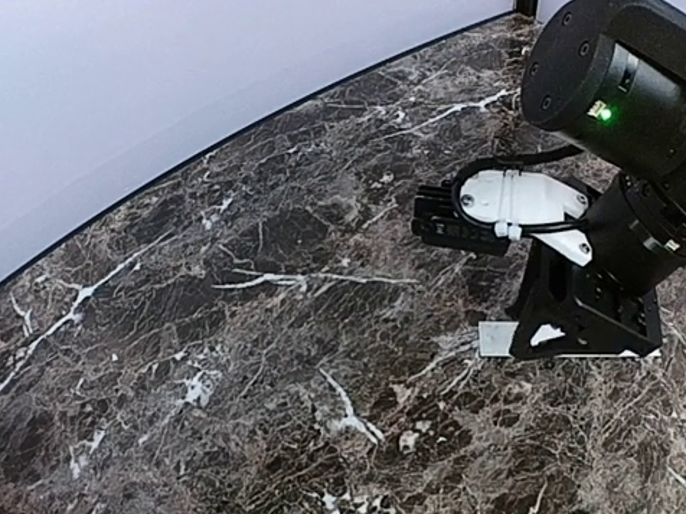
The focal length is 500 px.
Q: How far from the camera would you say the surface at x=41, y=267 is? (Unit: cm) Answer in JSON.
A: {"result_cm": 44.7}
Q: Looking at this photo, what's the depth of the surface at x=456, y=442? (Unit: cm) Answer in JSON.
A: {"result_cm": 31.0}
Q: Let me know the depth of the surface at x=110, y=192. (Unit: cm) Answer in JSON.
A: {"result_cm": 50.4}
